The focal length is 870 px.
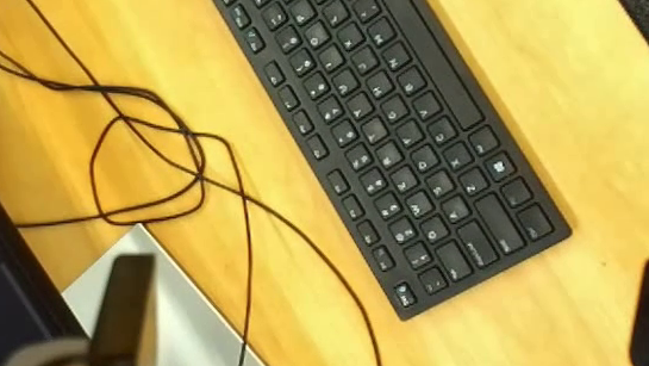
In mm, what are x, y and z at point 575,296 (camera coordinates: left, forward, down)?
(-159, 577, 73)

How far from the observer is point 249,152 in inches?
26.42

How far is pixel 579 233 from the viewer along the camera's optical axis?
0.571 metres

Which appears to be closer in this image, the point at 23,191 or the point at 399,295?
the point at 399,295

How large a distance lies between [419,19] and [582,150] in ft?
0.442

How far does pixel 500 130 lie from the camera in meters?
0.574

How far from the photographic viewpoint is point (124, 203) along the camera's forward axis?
730 mm

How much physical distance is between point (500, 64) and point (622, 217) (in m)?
0.122

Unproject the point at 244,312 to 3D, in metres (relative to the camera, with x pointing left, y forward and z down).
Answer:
(0.064, 0.686, 0.103)

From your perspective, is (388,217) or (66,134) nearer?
(388,217)

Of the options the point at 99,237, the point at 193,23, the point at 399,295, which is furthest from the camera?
the point at 99,237

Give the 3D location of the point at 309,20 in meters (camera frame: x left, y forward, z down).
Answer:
(0.012, 0.629, -0.116)

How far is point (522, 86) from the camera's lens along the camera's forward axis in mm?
578

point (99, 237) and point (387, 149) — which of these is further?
point (99, 237)

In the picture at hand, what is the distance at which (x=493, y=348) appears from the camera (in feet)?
1.979

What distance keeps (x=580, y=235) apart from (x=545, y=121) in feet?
0.248

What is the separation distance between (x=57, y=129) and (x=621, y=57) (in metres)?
0.466

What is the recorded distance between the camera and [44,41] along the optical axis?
754mm

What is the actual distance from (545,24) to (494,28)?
32mm

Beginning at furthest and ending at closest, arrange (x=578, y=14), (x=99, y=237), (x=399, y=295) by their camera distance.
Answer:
(x=99, y=237) → (x=399, y=295) → (x=578, y=14)

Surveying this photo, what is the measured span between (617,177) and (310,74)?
217mm

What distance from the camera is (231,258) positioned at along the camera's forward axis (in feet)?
2.255

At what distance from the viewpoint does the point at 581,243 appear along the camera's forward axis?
571 millimetres
